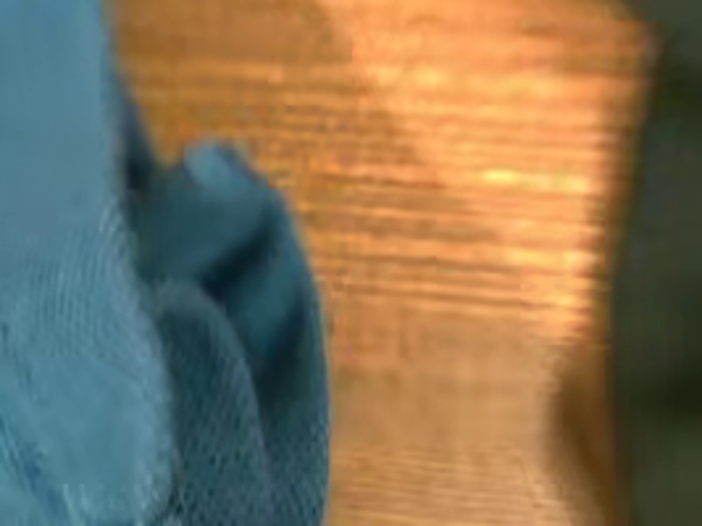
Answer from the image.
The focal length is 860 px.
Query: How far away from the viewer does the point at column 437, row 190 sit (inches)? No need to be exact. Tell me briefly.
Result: I'd say 6 inches.
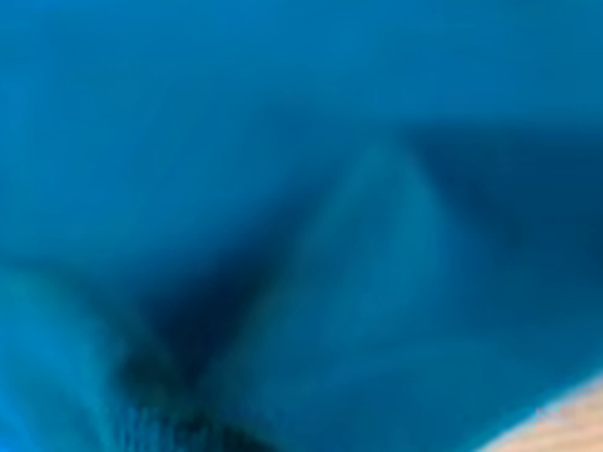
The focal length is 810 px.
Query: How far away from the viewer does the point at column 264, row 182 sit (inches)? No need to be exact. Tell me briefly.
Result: I'd say 17 inches.
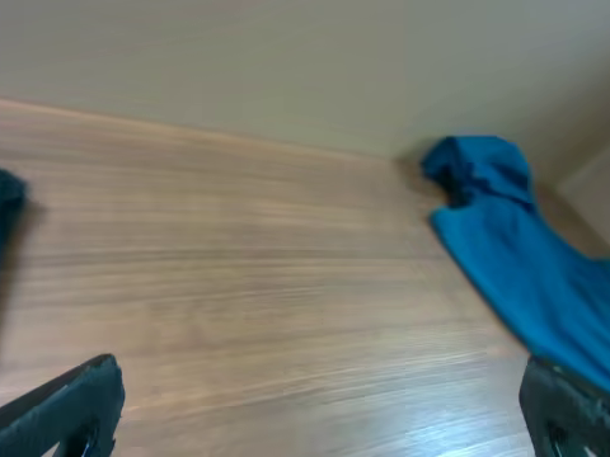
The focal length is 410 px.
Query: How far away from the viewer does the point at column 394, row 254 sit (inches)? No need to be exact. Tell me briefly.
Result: I'd say 22 inches.
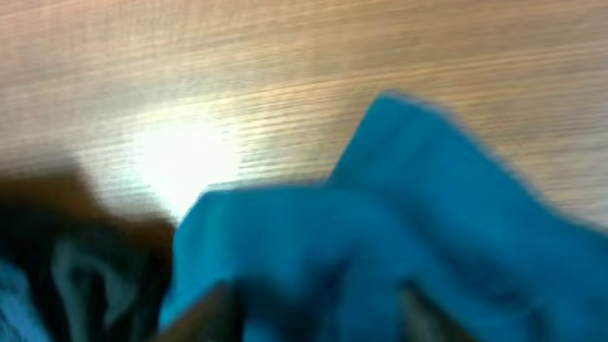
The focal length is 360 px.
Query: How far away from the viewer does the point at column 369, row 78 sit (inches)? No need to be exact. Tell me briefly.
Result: I'd say 6 inches.
